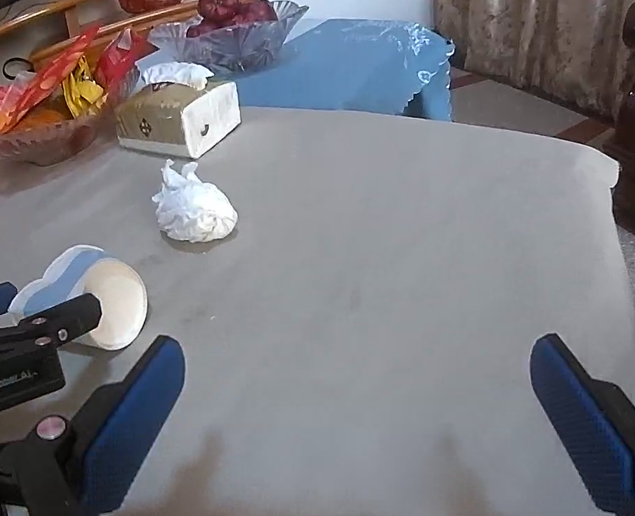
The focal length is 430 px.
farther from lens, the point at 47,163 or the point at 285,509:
point at 47,163
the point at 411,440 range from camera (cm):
17
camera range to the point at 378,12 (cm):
201
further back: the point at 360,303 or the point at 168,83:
point at 168,83
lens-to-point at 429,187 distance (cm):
32
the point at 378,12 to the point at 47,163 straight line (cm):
210
